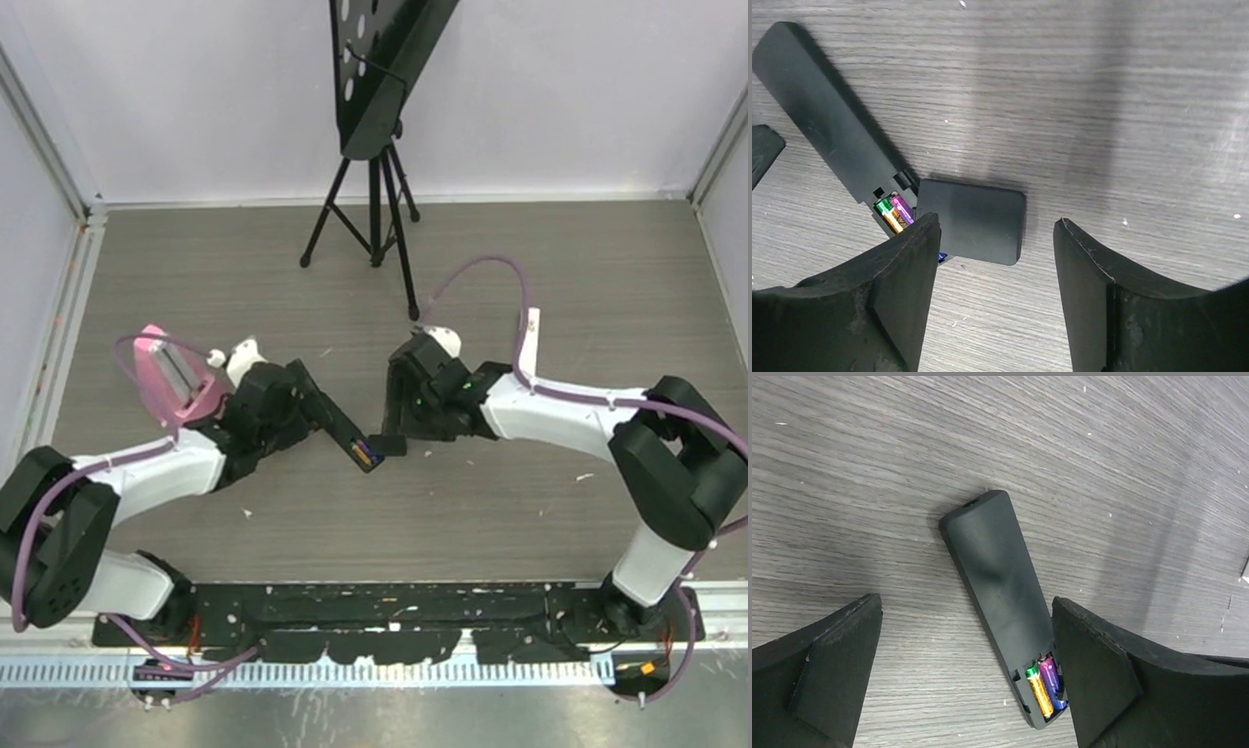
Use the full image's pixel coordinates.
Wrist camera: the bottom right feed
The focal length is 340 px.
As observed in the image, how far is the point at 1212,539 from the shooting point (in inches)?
11.98

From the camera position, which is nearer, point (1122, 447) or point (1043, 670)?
point (1043, 670)

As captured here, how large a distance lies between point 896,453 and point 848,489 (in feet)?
0.086

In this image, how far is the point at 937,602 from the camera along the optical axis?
167 millimetres

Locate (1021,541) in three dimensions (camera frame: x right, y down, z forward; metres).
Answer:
(0.010, -0.011, 0.177)

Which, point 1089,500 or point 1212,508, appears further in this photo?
point 1212,508

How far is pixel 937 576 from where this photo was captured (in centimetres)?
16.5

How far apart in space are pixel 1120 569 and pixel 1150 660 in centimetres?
17.1

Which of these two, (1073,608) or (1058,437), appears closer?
(1073,608)

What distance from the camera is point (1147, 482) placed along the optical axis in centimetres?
24.2

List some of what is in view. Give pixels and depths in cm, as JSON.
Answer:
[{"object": "black remote control", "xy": [994, 574], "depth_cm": 16.8}, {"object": "purple battery", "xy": [1050, 673], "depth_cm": 20.3}, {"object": "orange-yellow battery", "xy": [1037, 691], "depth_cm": 20.1}]

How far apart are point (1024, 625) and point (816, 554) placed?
11.0cm

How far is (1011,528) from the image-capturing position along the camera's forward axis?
0.562 ft

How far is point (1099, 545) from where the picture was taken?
226mm

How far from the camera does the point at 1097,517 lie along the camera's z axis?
0.220 meters

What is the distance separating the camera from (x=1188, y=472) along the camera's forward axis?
26.7 centimetres

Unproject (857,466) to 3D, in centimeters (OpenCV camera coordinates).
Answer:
(-6.0, -4.0, 13.5)

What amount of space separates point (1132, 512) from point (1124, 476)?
2.7 centimetres
